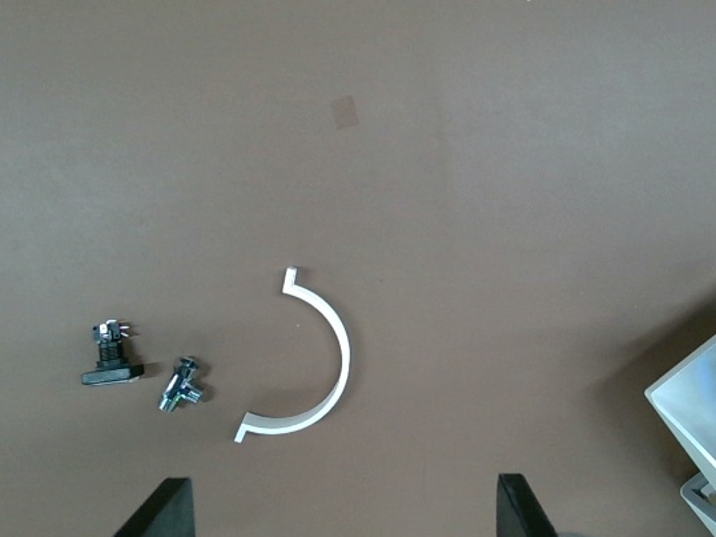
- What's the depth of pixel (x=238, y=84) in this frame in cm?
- 53.3 cm, roughly.
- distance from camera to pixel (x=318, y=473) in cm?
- Around 57.6 cm.
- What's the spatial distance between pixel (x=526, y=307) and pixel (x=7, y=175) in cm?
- approx 55.9 cm
